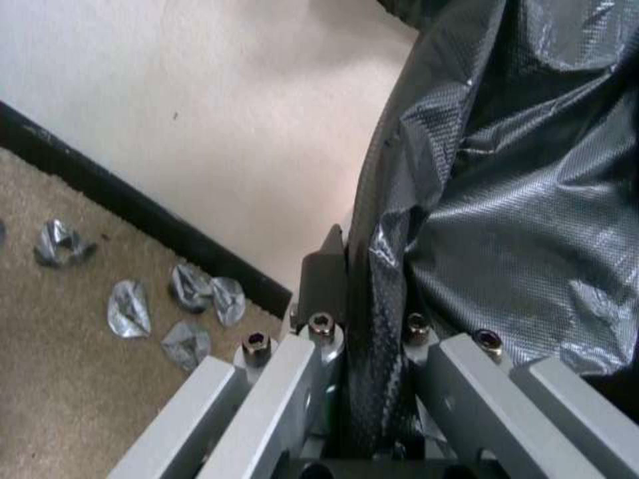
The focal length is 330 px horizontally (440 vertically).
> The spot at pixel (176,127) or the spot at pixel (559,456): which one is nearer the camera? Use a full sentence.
Looking at the spot at pixel (176,127) and the spot at pixel (559,456), the camera sits closer to the spot at pixel (559,456).
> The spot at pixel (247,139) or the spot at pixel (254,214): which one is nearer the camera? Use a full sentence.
Looking at the spot at pixel (247,139) and the spot at pixel (254,214), the camera sits closer to the spot at pixel (247,139).
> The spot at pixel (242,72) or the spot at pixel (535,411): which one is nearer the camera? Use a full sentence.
Looking at the spot at pixel (242,72) and the spot at pixel (535,411), the camera sits closer to the spot at pixel (535,411).
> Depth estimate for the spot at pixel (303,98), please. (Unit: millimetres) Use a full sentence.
The spot at pixel (303,98) appears at a camera distance of 321 mm.
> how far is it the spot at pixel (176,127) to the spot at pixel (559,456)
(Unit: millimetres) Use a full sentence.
The real-world distance between the spot at pixel (176,127) and the spot at pixel (559,456) is approximately 380 mm.
